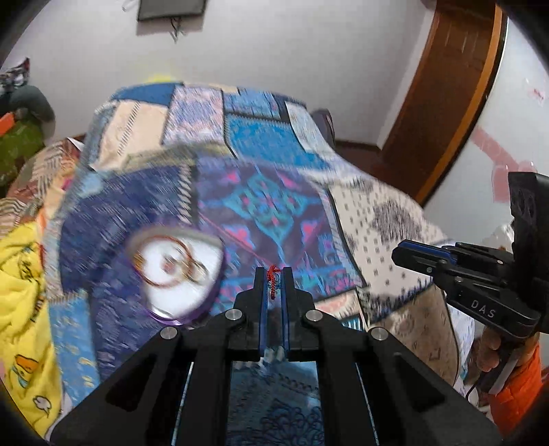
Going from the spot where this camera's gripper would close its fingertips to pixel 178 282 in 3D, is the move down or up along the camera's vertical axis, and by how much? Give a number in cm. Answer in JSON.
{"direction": "down", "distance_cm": 2.1}

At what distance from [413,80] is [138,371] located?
2377mm

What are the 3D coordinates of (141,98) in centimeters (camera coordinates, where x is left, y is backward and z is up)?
(40.4, -46.2, 37.0)

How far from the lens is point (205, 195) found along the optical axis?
10.17 inches

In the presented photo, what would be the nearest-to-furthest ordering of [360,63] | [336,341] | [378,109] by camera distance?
[336,341] → [360,63] → [378,109]

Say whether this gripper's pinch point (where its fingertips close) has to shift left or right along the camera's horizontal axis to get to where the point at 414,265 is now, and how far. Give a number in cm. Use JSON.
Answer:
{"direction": "right", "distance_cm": 11.4}

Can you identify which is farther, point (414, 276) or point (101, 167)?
point (101, 167)

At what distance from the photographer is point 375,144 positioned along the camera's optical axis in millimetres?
2047

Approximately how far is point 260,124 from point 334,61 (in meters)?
1.210

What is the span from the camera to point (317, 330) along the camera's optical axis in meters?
0.070

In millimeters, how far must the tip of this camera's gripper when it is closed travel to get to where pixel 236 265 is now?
104

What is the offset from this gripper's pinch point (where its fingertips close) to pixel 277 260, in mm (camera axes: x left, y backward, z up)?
(-3, -113, -11)

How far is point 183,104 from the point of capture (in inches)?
21.13

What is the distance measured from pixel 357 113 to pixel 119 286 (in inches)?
81.00

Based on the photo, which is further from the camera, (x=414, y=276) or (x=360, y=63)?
(x=360, y=63)

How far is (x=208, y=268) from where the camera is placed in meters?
0.184

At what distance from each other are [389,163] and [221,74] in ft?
5.769

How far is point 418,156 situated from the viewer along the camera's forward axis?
150.8cm

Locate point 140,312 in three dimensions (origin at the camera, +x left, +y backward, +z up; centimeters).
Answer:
(12.8, -15.6, -8.6)

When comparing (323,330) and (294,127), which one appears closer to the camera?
(323,330)

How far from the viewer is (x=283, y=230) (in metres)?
0.264

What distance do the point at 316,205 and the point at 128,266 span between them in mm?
258

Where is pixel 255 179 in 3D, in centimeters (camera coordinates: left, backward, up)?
(2.8, -30.1, 6.0)

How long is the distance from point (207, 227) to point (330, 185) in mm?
223

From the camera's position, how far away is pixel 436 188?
3.219 feet

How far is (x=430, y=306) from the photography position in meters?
0.200

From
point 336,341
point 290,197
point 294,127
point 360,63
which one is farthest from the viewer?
point 360,63
